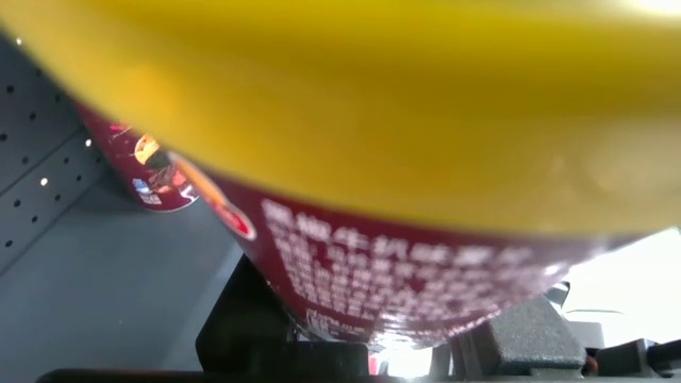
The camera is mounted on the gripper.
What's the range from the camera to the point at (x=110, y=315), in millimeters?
274 mm
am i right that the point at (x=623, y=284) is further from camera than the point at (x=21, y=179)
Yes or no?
Yes
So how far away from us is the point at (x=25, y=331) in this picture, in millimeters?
259 mm
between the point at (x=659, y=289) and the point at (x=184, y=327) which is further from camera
The point at (x=659, y=289)
